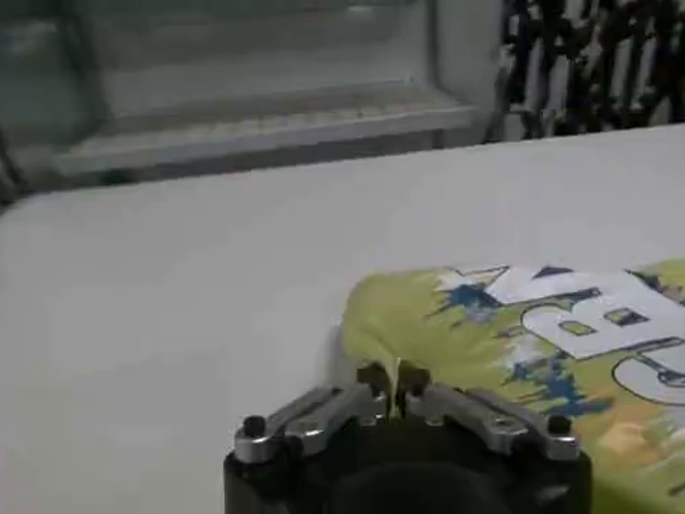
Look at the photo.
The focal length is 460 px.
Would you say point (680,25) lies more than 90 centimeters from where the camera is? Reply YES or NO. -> YES.
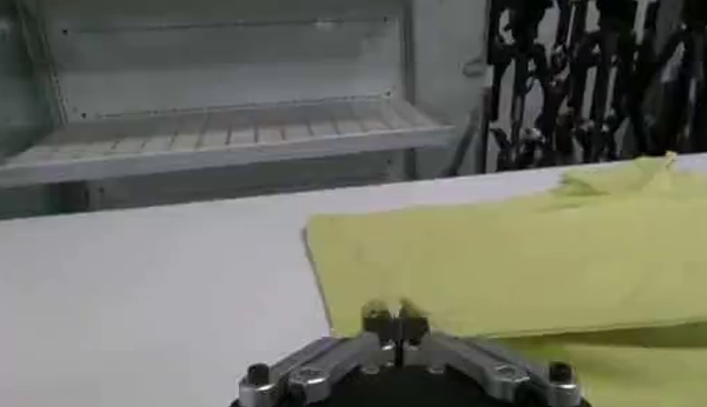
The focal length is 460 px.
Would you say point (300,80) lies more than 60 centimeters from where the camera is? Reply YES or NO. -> YES.
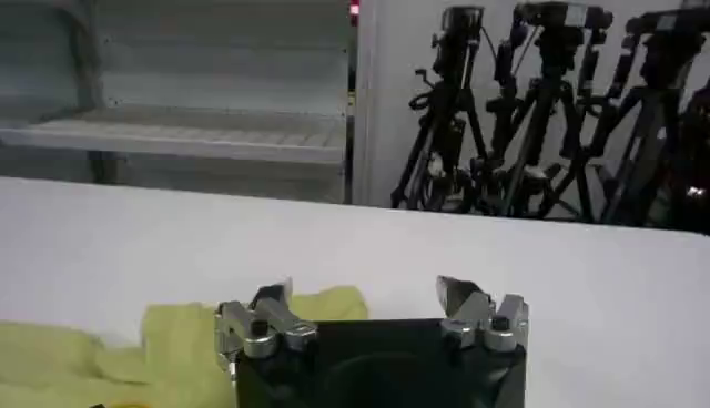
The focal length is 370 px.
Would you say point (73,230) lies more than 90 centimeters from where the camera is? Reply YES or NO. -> NO.
